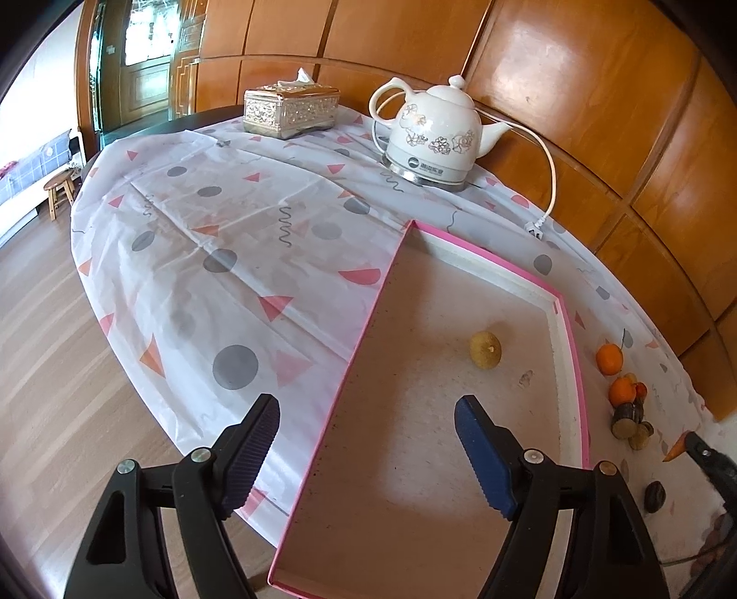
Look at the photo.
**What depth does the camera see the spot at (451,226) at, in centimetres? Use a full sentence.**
The spot at (451,226) has a depth from the camera of 33.1 centimetres.

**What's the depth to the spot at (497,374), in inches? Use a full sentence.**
Along the camera's viewing axis, the spot at (497,374) is 8.1 inches out.

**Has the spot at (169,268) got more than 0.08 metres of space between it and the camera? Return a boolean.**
true

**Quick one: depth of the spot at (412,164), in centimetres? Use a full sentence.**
Along the camera's viewing axis, the spot at (412,164) is 38.9 centimetres out.

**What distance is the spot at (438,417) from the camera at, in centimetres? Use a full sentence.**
The spot at (438,417) appears at a camera distance of 17.4 centimetres.

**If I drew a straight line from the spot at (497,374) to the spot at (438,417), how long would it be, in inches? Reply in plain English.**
Straight-line distance, the spot at (497,374) to the spot at (438,417): 2.7 inches.

